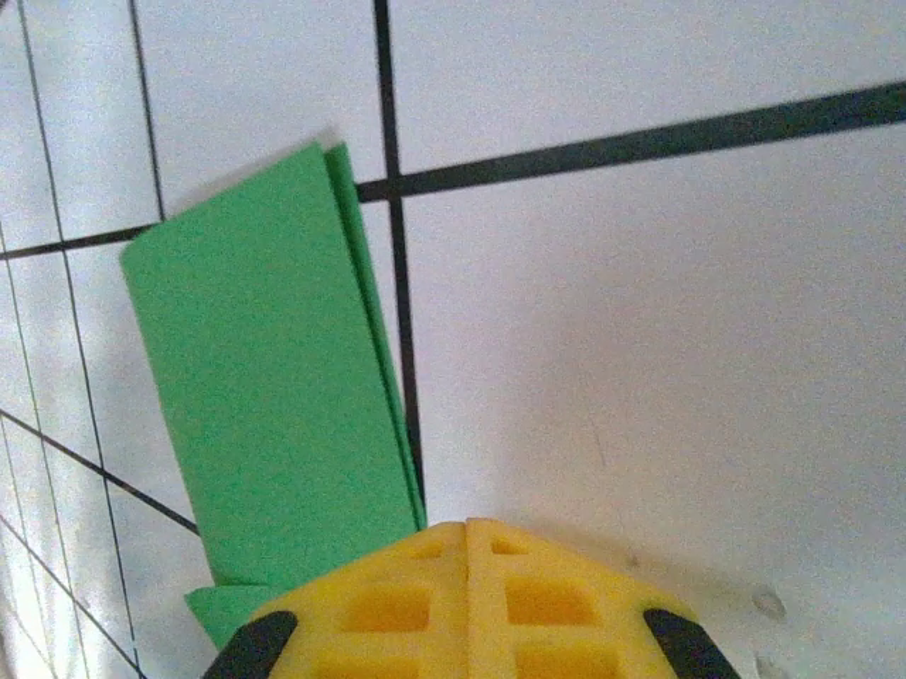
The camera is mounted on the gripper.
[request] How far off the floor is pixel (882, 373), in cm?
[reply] 0.0cm
